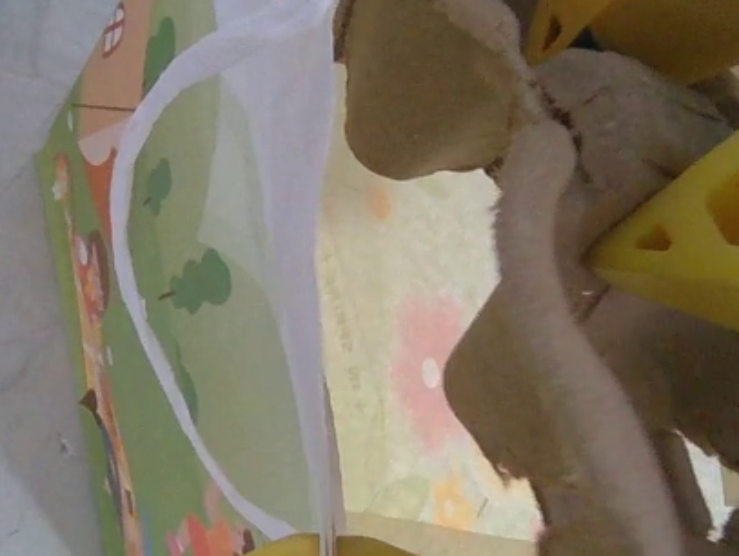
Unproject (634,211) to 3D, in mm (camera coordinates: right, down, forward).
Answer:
(41, -10, 115)

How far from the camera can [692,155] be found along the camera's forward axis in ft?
0.374

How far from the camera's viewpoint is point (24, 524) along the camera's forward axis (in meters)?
0.282

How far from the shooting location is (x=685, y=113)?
115 millimetres

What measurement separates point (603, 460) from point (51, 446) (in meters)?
0.272

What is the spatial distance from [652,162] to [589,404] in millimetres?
46

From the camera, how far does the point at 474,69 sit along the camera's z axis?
11.4 centimetres

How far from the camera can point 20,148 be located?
305 mm

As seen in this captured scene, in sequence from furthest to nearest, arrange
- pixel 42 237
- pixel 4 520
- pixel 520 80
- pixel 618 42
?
1. pixel 42 237
2. pixel 4 520
3. pixel 618 42
4. pixel 520 80

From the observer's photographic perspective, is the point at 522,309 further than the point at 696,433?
No

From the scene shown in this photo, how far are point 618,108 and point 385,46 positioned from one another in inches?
1.58

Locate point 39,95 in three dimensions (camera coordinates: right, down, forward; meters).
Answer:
(-0.148, -0.082, 0.312)

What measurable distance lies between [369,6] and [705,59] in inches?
2.59

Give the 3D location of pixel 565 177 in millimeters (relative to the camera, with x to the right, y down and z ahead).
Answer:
(27, -14, 102)

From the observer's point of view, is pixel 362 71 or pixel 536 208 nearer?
pixel 536 208

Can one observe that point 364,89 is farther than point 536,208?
Yes

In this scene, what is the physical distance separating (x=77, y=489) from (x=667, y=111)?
277 millimetres

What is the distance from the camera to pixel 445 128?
13.2 cm

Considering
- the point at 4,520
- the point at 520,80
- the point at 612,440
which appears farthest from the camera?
the point at 4,520

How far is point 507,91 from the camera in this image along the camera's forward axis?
0.111m

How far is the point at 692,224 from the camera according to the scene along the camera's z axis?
4.17 inches

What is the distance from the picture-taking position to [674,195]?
108mm

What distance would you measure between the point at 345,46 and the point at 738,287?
80mm
